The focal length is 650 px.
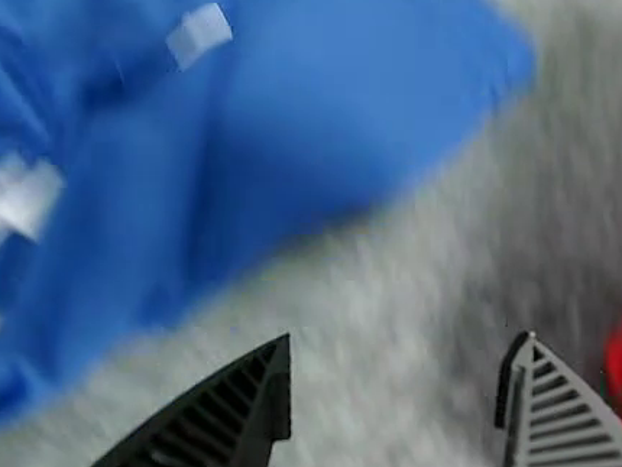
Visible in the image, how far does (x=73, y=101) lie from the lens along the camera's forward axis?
184 mm

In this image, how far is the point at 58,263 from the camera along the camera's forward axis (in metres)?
0.168

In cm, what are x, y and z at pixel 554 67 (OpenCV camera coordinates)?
(7.3, -5.0, 19.8)

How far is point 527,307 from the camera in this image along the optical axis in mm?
178

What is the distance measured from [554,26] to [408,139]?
6.3cm

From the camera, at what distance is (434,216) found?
0.606 ft

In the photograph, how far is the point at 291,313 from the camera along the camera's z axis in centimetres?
17.7

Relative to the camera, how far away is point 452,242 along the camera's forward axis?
0.183 m

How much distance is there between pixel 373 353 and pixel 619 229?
78mm

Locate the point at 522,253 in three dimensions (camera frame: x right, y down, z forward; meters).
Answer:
(0.059, 0.006, 0.182)

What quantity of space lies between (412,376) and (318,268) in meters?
0.039

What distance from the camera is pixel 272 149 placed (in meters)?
0.183

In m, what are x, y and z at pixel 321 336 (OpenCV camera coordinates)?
(0.003, 0.028, 0.175)

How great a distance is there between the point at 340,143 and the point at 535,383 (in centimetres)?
9.5

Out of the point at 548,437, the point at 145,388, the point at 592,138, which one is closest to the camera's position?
the point at 548,437

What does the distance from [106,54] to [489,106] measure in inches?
4.31

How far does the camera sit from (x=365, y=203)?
0.181m

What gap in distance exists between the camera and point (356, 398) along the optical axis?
171mm

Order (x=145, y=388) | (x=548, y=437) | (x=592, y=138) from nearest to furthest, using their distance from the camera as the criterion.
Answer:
(x=548, y=437), (x=145, y=388), (x=592, y=138)

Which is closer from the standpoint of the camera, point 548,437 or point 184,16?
point 548,437

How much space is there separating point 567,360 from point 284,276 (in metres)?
0.080

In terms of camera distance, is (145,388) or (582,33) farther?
(582,33)
